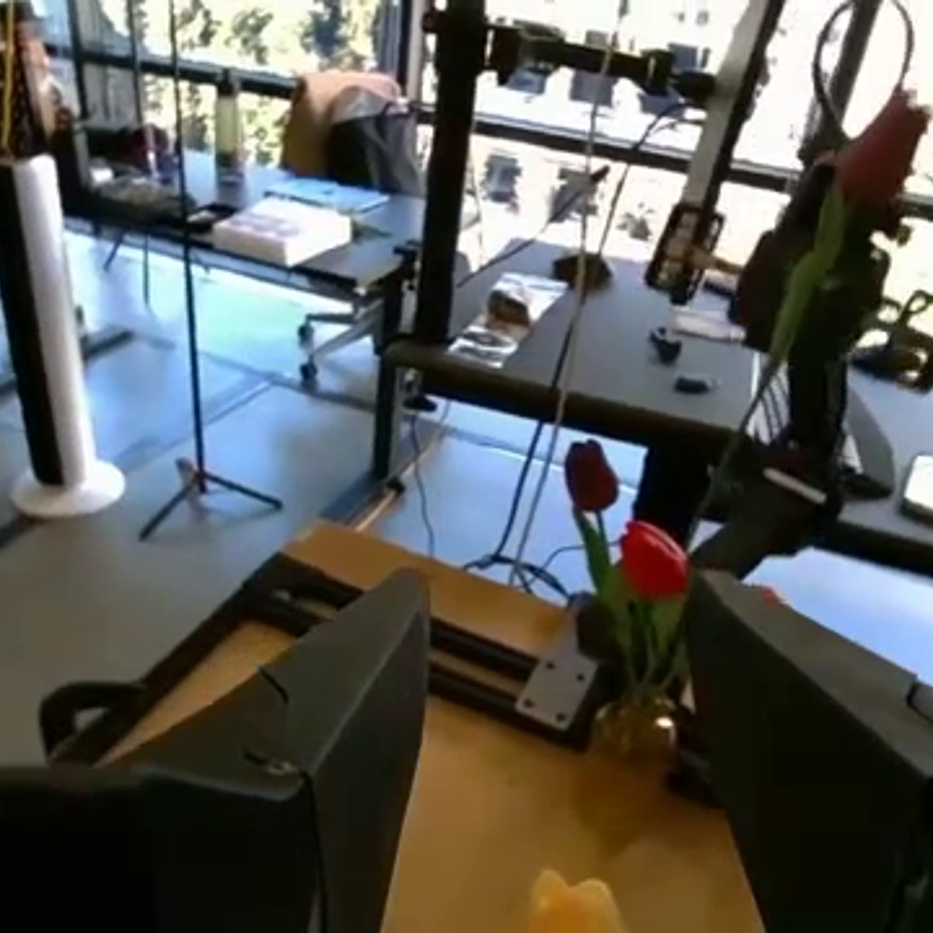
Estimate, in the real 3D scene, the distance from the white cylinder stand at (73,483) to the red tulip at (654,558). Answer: approximately 2.38m
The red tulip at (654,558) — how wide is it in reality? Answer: approximately 0.03m
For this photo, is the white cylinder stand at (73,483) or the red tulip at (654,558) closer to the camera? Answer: the red tulip
